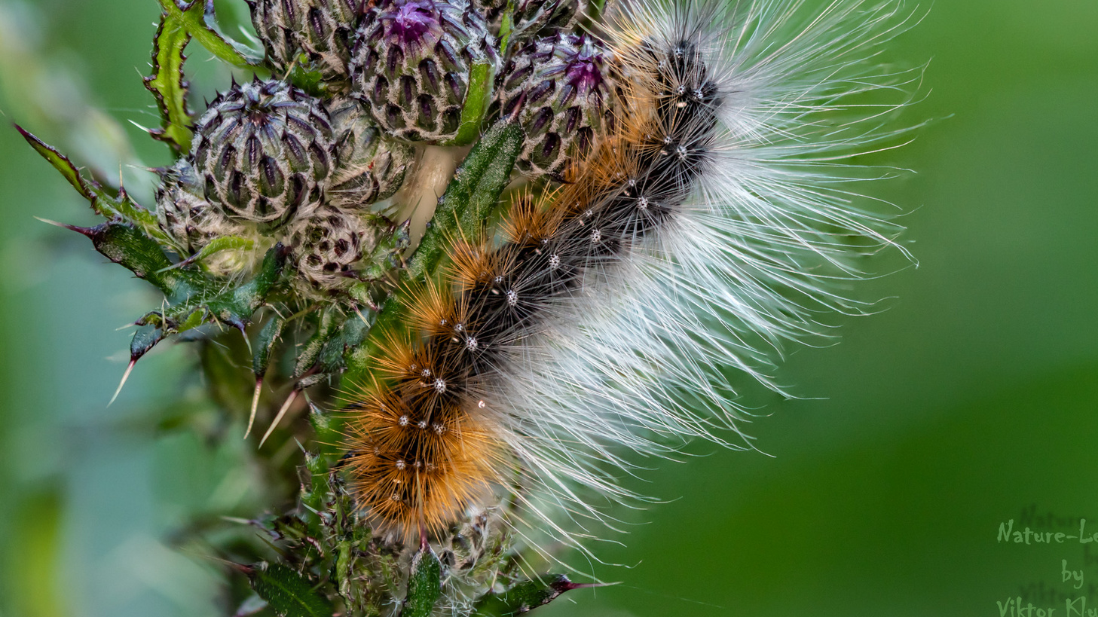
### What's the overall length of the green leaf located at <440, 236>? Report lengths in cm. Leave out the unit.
3.5

